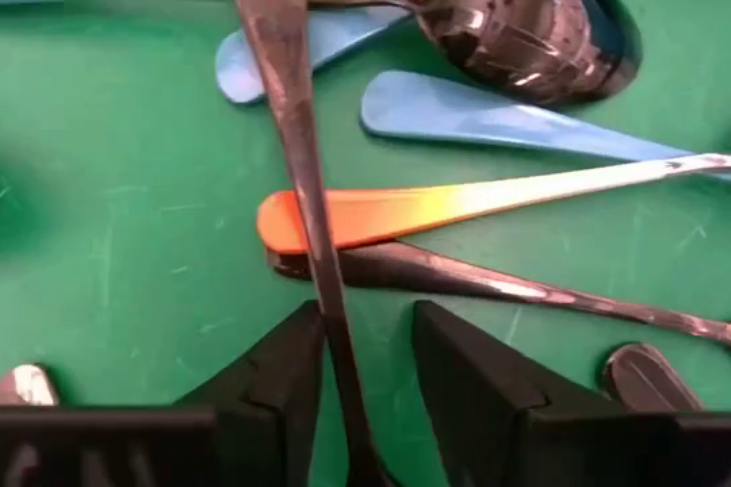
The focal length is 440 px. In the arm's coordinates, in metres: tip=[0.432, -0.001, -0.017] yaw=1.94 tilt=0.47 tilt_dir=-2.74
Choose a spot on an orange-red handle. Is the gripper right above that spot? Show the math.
Orange-red handle: pixel (433, 210)
Spot straight below the gripper: (371, 321)
Error right in the picture: about 0.011 m
Error up in the picture: about 0.024 m
Picture right, in the arm's axes = (cos(yaw), sin(yaw)) = (cos(1.94), sin(1.94)) = (-0.361, 0.933)
Picture up, in the arm's axes = (-sin(yaw), cos(yaw)) = (-0.933, -0.361)
Move = error right * picture right + error up * picture up = 0.011 * (-0.361, 0.933) + 0.024 * (-0.933, -0.361) = (-0.026, 0.002) m
New position = tip + move = (0.432, -0.001) + (-0.026, 0.002) = (0.406, 0.001) m
Length of the move = sqrt((-0.026)^2 + 0.002^2) = 0.026 m
Lined up (within 0.02 m)? 0.026 >= 0.02, so no
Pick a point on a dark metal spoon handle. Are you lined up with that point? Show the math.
Dark metal spoon handle: pixel (302, 203)
Spot straight below the gripper: (371, 321)
Error right in the picture: about -0.016 m
Error up in the picture: about 0.025 m
Picture right, in the arm's axes = (cos(yaw), sin(yaw)) = (cos(1.94), sin(1.94)) = (-0.361, 0.933)
Picture up, in the arm's axes = (-sin(yaw), cos(yaw)) = (-0.933, -0.361)
Move = error right * picture right + error up * picture up = -0.016 * (-0.361, 0.933) + 0.025 * (-0.933, -0.361) = (-0.018, -0.024) m
New position = tip + move = (0.432, -0.001) + (-0.018, -0.024) = (0.414, -0.025) m
Length of the move = sqrt((-0.018)^2 + (-0.024)^2) = 0.030 m
Lined up (within 0.02 m)? 0.030 >= 0.02, so no
